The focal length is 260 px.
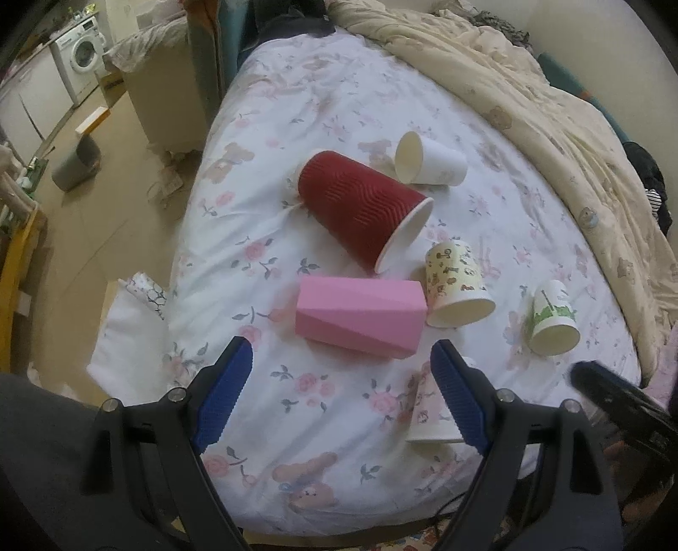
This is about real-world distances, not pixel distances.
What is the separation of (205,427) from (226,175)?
0.848 feet

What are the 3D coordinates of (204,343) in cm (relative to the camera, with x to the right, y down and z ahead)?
(-10.6, 5.5, 17.9)

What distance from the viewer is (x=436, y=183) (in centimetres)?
30.9

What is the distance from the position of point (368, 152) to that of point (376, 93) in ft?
0.58

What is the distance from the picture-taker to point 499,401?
0.07m

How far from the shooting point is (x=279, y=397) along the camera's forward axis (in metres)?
0.19

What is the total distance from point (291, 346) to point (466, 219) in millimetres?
271

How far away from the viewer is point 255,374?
18.9 centimetres

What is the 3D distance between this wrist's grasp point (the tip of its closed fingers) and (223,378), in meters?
0.06

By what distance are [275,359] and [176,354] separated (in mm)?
85

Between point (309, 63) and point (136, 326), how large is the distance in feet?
2.22

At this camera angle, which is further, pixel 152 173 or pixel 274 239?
pixel 152 173

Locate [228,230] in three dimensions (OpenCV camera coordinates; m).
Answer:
(-0.105, -0.040, 0.228)

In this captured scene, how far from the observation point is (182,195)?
0.79m

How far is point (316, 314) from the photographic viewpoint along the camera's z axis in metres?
0.18

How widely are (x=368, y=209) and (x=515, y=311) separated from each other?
0.23 m

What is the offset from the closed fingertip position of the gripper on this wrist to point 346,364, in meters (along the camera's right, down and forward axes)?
(0.006, 0.044, 0.085)

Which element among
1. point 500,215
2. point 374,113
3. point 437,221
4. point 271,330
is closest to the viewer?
point 271,330

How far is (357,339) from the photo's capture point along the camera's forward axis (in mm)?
190

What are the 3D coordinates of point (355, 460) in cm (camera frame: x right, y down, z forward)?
(1.2, 15.6, 17.5)

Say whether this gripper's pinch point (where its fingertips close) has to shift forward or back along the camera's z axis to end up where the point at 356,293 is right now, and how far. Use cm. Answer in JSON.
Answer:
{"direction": "forward", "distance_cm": 6.1}

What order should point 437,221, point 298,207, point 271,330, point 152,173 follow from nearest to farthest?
point 271,330 → point 298,207 → point 437,221 → point 152,173

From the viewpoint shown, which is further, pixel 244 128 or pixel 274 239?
pixel 244 128

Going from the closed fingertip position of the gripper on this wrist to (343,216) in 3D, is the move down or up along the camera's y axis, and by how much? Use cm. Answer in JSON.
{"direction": "up", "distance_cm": 8.4}

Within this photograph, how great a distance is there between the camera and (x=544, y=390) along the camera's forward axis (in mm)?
223

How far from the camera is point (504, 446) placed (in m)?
0.05

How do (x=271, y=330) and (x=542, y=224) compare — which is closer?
(x=271, y=330)
